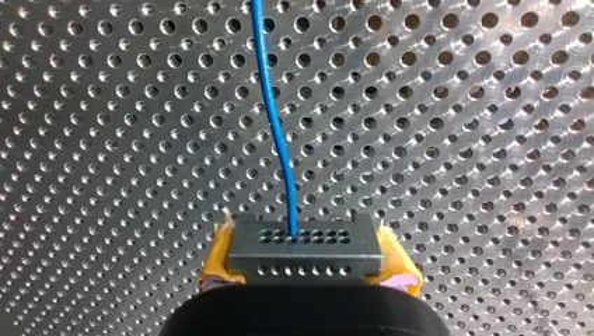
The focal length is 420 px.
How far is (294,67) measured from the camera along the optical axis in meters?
0.25

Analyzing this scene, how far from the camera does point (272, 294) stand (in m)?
0.09

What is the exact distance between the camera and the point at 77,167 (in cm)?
31.6

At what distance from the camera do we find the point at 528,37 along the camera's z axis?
227mm

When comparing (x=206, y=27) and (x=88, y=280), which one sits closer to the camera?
(x=206, y=27)

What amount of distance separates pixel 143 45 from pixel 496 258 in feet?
0.92

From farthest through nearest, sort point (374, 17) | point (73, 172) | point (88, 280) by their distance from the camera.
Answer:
1. point (88, 280)
2. point (73, 172)
3. point (374, 17)

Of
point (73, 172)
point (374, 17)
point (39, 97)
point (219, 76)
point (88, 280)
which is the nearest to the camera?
point (374, 17)

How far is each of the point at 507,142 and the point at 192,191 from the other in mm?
216

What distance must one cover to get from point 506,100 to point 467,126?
0.03 m

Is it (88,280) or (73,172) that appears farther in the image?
(88,280)

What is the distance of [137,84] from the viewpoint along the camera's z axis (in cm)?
27.3

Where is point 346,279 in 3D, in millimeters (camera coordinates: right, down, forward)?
(13, 28, 119)

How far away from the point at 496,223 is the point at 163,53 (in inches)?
9.69

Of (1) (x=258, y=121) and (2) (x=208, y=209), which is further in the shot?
(2) (x=208, y=209)

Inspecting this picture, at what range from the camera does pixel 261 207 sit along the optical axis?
1.027ft

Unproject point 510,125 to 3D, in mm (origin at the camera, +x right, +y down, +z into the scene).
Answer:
(128, -33, 256)

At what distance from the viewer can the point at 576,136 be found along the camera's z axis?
252 mm

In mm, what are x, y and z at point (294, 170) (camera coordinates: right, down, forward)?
(-3, -7, 292)

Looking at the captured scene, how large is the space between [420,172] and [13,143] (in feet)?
0.97

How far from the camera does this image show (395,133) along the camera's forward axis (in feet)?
0.88

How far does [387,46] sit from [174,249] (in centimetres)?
23.0

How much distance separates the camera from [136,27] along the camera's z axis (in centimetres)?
25.7
